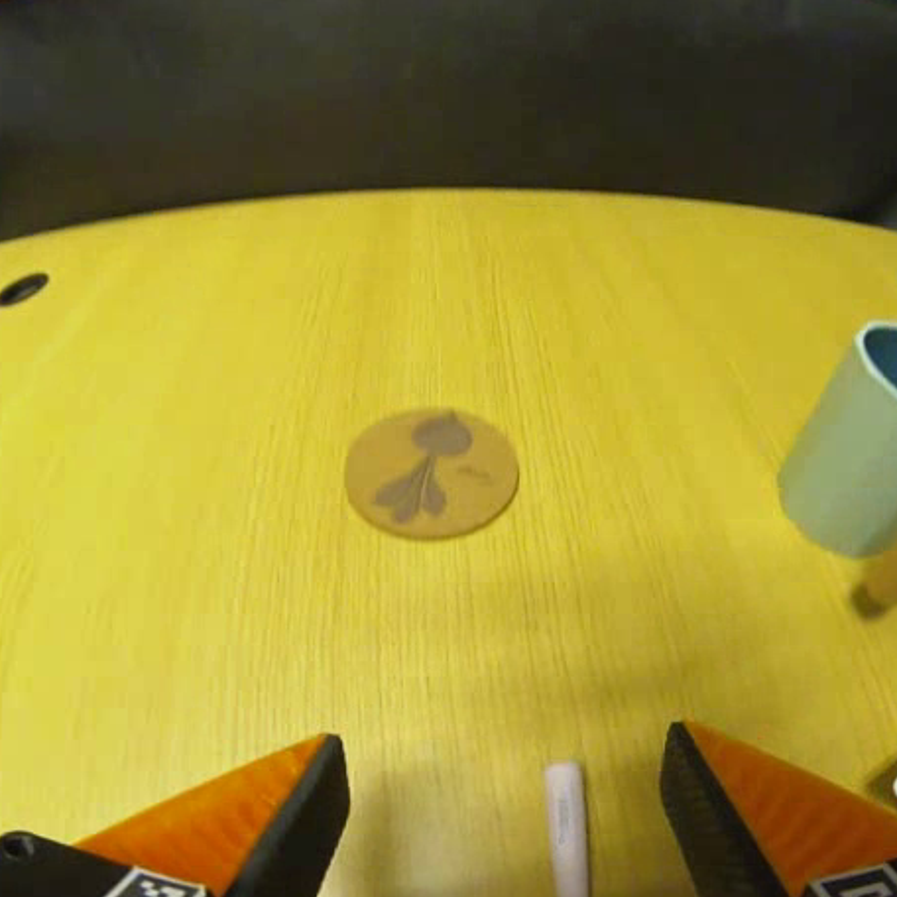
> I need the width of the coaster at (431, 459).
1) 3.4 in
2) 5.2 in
1) 3.4 in
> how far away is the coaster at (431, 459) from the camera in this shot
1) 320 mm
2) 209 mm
1) 320 mm
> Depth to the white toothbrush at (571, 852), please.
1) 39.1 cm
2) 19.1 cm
2) 19.1 cm
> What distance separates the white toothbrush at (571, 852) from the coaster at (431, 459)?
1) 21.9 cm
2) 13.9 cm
1) 21.9 cm
